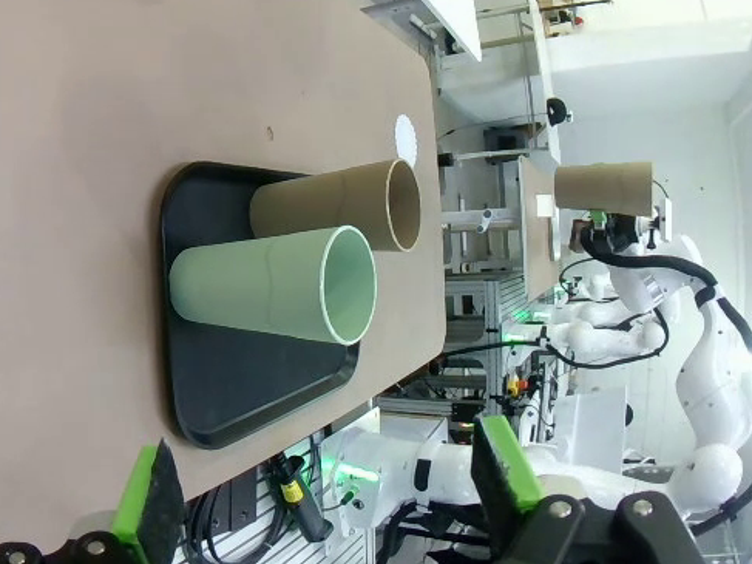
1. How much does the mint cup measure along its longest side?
Around 16.9cm.
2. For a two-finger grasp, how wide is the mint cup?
Around 7.2cm.
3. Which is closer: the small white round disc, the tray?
The tray.
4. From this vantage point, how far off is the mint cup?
Around 37.7cm.
